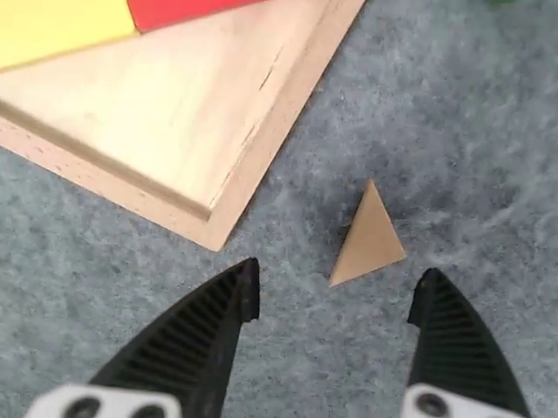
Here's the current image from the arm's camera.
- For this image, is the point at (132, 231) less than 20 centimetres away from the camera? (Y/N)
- Y
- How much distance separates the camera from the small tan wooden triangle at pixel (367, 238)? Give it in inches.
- 6.4 inches
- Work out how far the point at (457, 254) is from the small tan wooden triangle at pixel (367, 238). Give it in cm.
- 4.7 centimetres
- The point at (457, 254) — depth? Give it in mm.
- 177 millimetres
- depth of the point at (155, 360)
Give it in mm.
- 84 millimetres
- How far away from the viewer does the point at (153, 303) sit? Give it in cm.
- 17.1 centimetres
